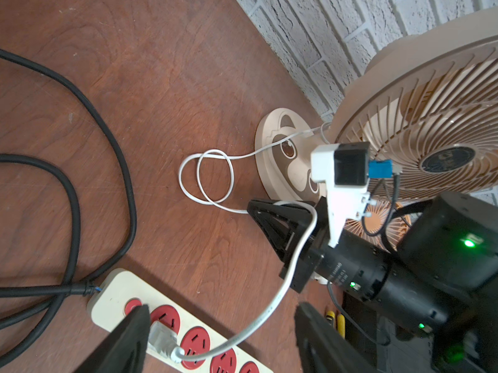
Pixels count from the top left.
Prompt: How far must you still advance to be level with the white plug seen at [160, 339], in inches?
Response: Around 1.7 inches

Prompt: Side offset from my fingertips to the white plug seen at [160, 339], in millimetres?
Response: Left 54 millimetres

